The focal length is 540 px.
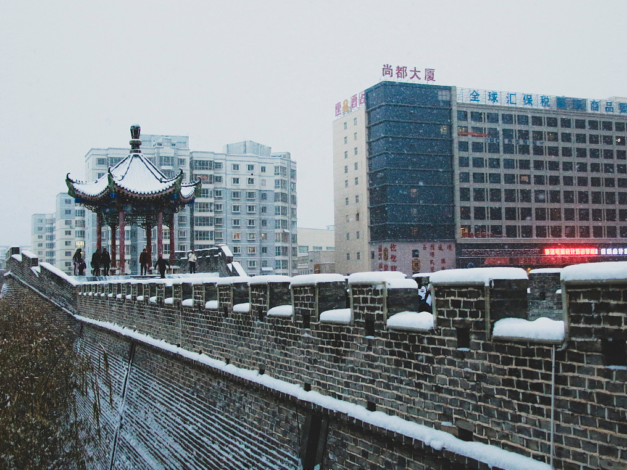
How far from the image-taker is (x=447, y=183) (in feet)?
175

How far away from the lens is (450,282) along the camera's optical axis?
4761mm

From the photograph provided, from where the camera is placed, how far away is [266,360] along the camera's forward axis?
7.92 metres

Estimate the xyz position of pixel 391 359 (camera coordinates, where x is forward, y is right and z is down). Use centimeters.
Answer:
(549, 79, 126)

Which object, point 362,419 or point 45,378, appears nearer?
point 362,419

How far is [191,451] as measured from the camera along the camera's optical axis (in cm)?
970

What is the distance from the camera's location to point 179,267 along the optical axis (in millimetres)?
25676

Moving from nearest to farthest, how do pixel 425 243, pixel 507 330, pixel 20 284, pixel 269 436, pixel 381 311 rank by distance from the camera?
1. pixel 507 330
2. pixel 381 311
3. pixel 269 436
4. pixel 20 284
5. pixel 425 243

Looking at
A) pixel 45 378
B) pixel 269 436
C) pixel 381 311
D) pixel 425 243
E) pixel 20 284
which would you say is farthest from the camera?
pixel 425 243

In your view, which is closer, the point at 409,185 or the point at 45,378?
the point at 45,378

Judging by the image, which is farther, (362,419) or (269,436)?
(269,436)

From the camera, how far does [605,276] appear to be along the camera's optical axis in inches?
139

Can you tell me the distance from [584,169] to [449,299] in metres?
58.3

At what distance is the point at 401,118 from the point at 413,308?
1929 inches

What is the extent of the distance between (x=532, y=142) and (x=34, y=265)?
152 ft

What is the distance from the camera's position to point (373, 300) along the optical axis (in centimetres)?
572

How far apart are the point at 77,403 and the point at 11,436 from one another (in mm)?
9188

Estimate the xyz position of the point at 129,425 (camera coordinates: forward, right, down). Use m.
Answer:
(13.23, -4.44, 4.63)

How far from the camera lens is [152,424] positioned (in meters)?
11.8

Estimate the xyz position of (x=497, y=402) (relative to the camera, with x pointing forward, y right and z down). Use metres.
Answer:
(4.34, 1.47, 1.34)

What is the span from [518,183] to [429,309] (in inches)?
1951

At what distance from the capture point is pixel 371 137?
178 feet

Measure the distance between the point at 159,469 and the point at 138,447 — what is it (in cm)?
153
